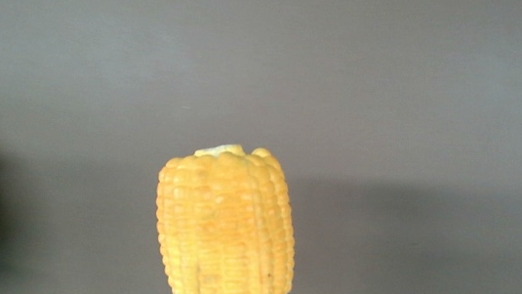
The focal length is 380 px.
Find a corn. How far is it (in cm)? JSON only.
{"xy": [225, 237], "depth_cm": 12.4}
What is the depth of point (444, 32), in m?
0.359
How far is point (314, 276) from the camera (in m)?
0.411
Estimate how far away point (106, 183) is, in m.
0.406
